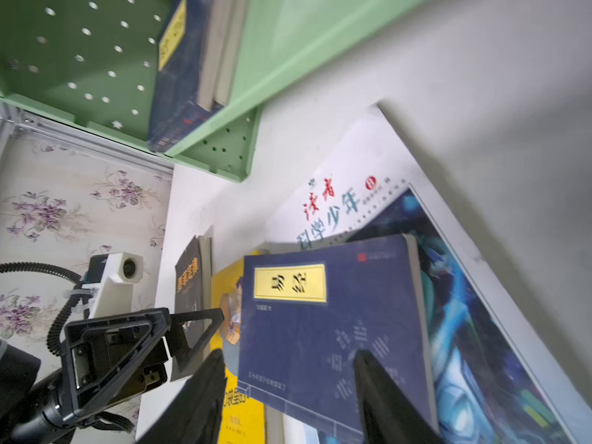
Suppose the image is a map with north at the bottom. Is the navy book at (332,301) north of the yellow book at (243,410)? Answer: no
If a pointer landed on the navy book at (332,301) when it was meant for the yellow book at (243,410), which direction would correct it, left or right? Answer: left
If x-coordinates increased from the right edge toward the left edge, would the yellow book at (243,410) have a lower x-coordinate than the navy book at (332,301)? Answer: no
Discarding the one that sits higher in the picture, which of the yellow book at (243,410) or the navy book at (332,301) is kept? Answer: the yellow book
